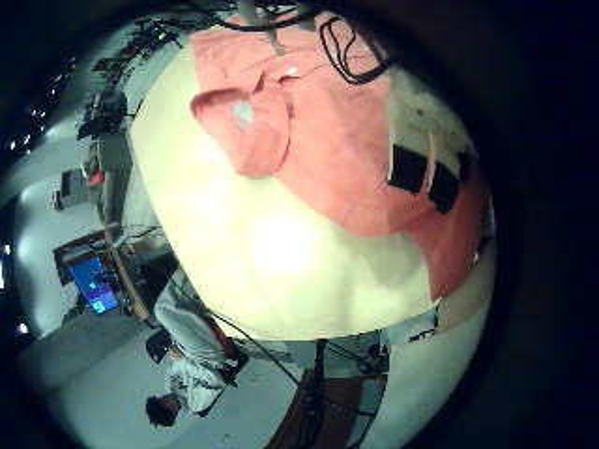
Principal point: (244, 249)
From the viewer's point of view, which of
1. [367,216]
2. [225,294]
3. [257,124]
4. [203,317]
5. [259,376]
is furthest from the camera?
[259,376]

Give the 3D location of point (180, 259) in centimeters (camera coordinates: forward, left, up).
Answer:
(34.0, 16.5, -2.6)

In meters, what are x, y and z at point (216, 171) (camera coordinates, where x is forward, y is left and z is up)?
(0.198, 0.045, 0.121)

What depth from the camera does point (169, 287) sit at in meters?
0.860

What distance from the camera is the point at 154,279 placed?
1664mm

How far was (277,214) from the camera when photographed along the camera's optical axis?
174 millimetres

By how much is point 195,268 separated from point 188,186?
182 millimetres

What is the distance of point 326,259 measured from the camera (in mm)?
160

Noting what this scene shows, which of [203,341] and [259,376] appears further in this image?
[259,376]

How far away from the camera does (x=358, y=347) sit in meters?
0.264

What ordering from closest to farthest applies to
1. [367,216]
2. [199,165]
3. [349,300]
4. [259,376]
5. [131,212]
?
[367,216]
[349,300]
[199,165]
[259,376]
[131,212]

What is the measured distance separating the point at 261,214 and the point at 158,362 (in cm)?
195.5

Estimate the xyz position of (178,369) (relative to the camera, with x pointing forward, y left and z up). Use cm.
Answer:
(75.7, 48.5, -88.7)

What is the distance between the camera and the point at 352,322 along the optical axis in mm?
164

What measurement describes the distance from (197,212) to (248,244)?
0.116m

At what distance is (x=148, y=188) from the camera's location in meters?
0.321

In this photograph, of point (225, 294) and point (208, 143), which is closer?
point (208, 143)

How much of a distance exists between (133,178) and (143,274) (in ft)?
5.533

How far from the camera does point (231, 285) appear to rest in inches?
10.60

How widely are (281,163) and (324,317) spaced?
8.82 inches

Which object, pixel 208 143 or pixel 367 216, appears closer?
pixel 367 216

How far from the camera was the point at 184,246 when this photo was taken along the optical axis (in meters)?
0.308

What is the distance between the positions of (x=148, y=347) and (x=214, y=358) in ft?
2.993
